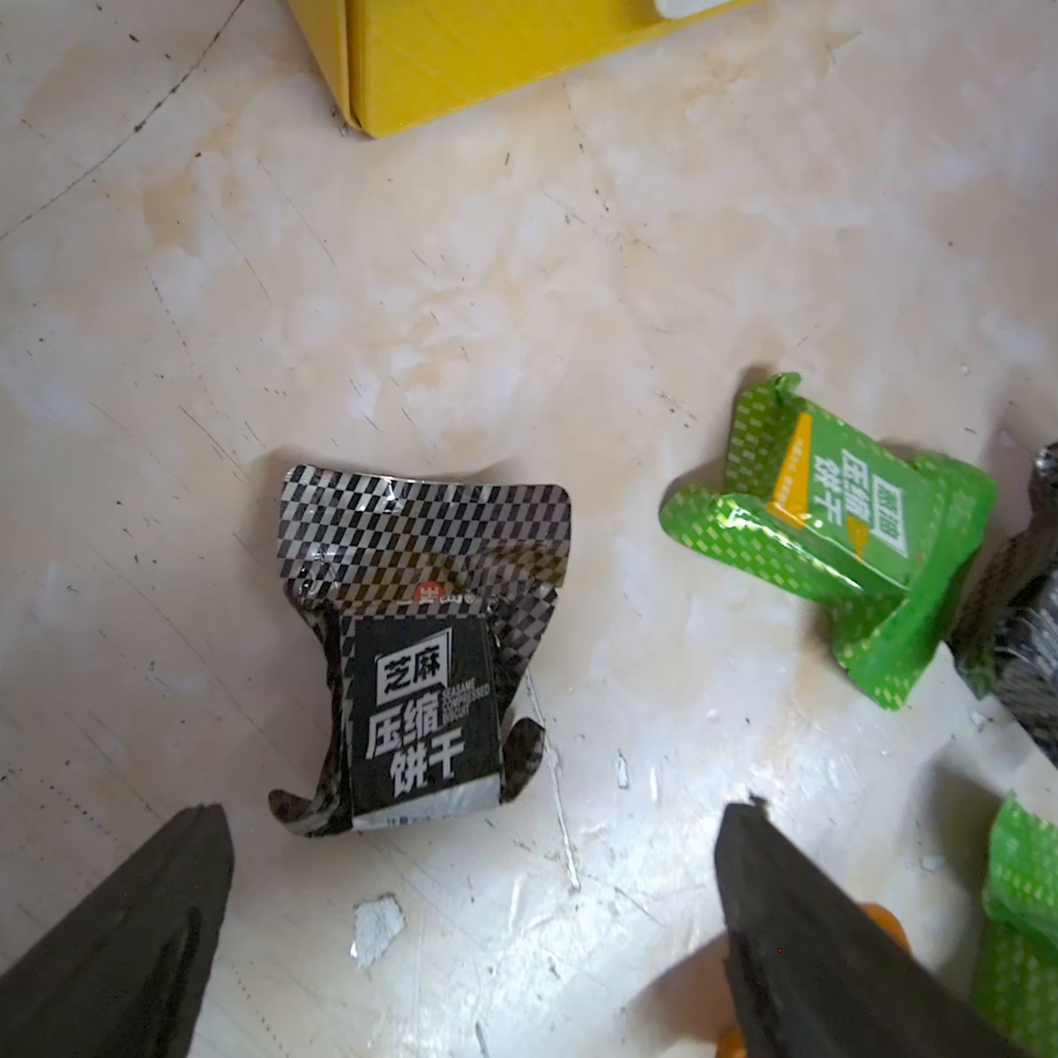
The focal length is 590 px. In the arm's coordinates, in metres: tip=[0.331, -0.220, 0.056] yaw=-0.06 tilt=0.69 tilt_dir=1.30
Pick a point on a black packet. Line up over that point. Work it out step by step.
Black packet: pixel (413, 659)
Where the gripper would land: (441, 802)
Gap right in the picture ≈ -0.006 m
Gap up in the picture ≈ 0.026 m
Picture right, in the arm's axes = (cos(yaw), sin(yaw)) = (cos(-0.06), sin(-0.06)) = (0.998, -0.060)
Picture up, in the arm's axes = (-sin(yaw), cos(yaw)) = (0.060, 0.998)
Move = gap right * picture right + gap up * picture up = -0.006 * (0.998, -0.060) + 0.026 * (0.060, 0.998) = (-0.004, 0.026) m
New position = tip + move = (0.331, -0.220) + (-0.004, 0.026) = (0.327, -0.194) m
Length of the move = sqrt((-0.004)^2 + 0.026^2) = 0.026 m
Lined up before the move (within 0.02 m)? 0.026 >= 0.02, so no
